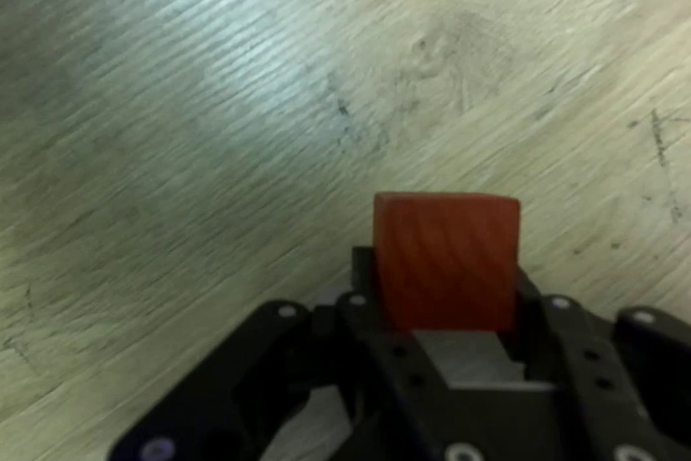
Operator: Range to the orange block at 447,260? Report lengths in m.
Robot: Maybe 0.137 meters.
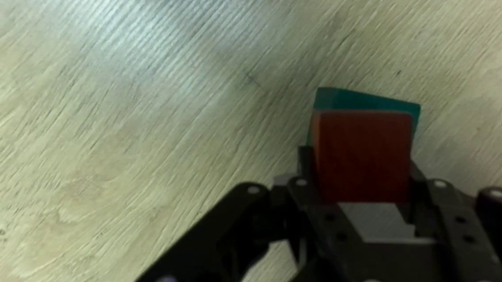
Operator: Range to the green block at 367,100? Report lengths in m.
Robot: Maybe 0.194 meters.
